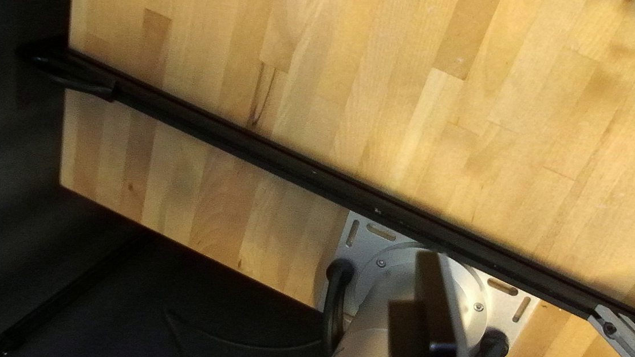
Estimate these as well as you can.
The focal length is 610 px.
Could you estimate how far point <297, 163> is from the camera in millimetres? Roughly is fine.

about 538 millimeters

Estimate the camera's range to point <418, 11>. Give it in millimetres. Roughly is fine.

about 468 millimeters

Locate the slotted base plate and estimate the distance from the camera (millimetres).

<358, 241>, 555 millimeters

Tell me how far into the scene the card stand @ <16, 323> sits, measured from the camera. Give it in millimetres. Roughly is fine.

not found

